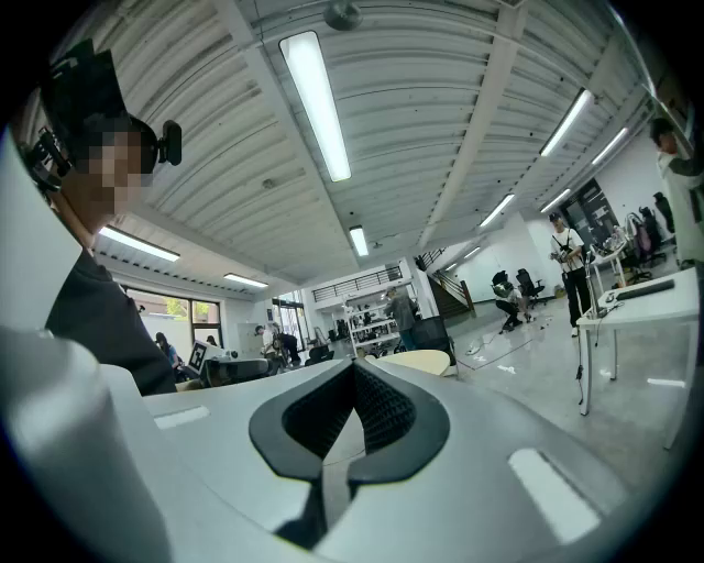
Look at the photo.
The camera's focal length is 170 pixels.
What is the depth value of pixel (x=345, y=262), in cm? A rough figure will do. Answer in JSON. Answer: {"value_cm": 454}
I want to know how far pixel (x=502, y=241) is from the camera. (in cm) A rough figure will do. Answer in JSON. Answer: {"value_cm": 424}
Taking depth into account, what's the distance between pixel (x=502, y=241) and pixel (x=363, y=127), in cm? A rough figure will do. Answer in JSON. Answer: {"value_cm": 559}
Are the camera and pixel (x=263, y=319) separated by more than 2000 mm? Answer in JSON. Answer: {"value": true}
